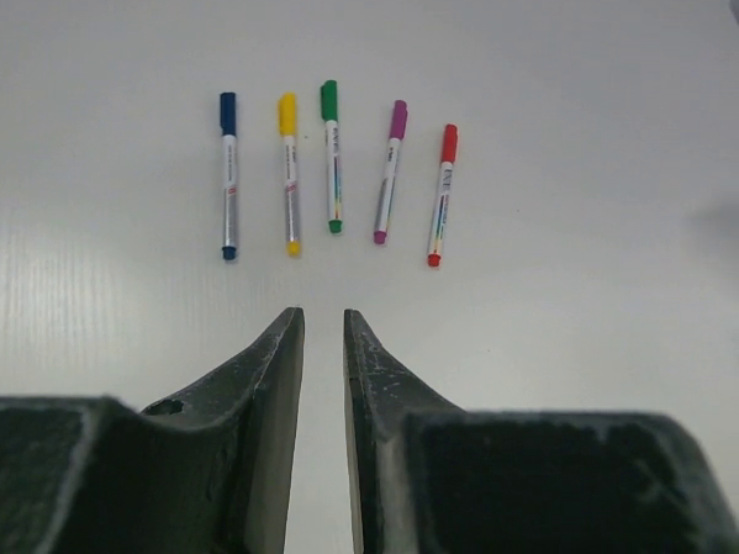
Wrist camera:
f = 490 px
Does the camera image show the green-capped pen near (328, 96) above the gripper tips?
Yes
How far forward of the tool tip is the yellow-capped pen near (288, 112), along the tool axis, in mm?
266 millimetres
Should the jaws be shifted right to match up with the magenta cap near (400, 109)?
Yes
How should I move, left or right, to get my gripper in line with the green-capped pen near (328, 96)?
Left
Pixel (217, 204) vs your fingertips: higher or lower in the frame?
Higher
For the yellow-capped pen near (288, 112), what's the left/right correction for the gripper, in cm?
Left: 5.0 centimetres
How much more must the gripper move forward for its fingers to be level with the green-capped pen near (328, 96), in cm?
29.2 centimetres
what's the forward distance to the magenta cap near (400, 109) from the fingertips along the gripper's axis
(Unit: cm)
30.1 centimetres
